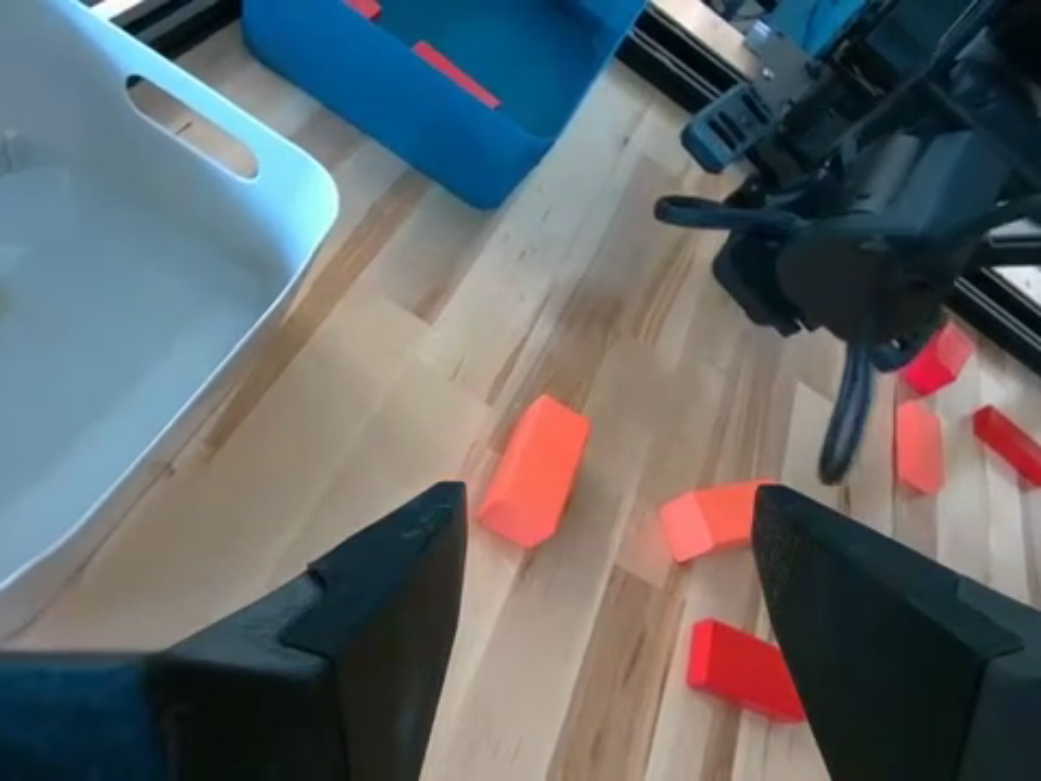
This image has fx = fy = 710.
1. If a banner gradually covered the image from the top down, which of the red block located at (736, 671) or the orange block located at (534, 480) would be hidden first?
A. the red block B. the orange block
B
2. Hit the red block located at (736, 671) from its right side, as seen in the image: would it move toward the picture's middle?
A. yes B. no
A
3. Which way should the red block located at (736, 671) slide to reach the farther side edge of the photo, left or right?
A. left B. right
A
